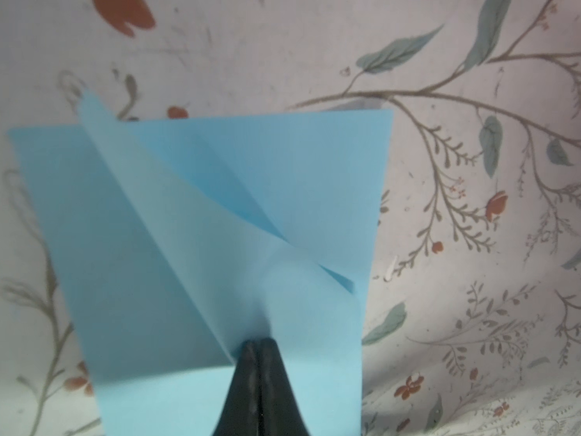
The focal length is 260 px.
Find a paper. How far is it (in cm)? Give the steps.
Pixel: (274, 176)
Edges: (52, 262), (368, 283)
Size in the image = sqrt((368 - 52)^2 + (283 - 262)^2) = 317 px
Physical size: about 10.2 cm
Distance = focal length * physical size / size in the image = 260 * 10.2 / 317 = 8.4 cm
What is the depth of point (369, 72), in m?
0.075
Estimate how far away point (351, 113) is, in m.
0.078
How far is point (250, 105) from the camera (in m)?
0.069
